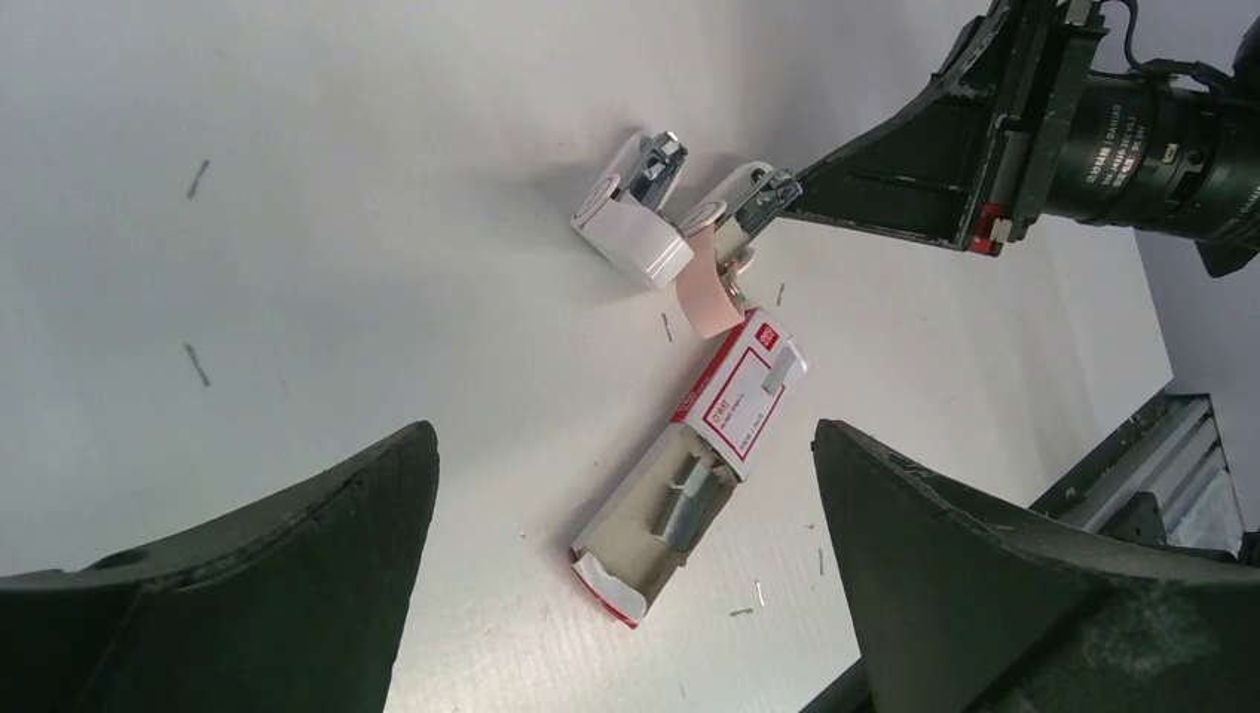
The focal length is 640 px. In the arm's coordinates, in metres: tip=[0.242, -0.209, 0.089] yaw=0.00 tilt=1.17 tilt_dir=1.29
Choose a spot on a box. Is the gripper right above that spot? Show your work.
Box: pixel (632, 548)
Spot straight below the gripper: (493, 454)
Error right in the image ≈ 0.056 m
Error up in the image ≈ -0.033 m
Image right, in the arm's axes = (cos(yaw), sin(yaw)) = (cos(0.00), sin(0.00)) = (1.000, 0.000)
Image up, in the arm's axes = (-sin(yaw), cos(yaw)) = (0.000, 1.000)
Move = error right × image right + error up × image up = 0.056 × (1.000, 0.000) + (-0.033) × (0.000, 1.000) = (0.056, -0.033) m
Target = tip + move = (0.242, -0.209) + (0.056, -0.033) = (0.298, -0.242) m
Length of the move = √(0.056² + (-0.033)²) = 0.065 m
Lined up (within 0.02 m)? 0.065 ≥ 0.02, so no
